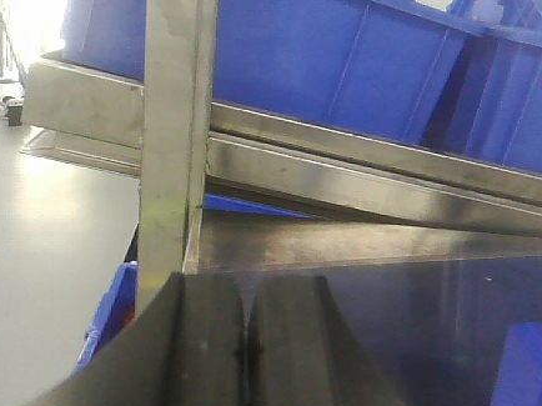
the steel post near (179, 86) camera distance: 0.572 m
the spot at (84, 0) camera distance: 0.630 m
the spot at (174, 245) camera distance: 0.620 m
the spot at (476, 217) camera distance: 0.668 m
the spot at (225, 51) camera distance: 0.686 m
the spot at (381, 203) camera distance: 0.648 m
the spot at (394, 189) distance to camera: 0.646 m
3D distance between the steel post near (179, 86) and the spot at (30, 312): 1.299 m
